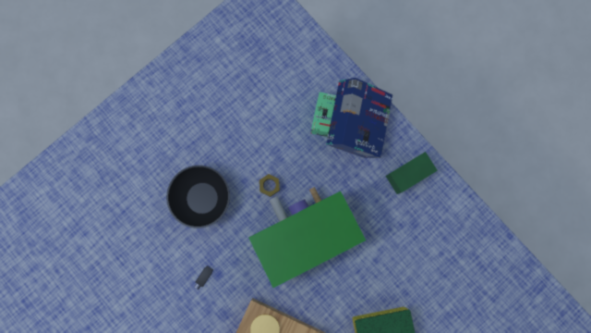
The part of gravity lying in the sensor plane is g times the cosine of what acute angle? 83 deg
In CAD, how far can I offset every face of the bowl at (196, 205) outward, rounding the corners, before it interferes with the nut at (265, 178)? 5 centimeters
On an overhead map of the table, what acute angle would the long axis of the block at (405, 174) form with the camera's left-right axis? 31 deg
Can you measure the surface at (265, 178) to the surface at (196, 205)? 12 centimeters
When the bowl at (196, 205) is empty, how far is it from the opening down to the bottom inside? 4 centimeters
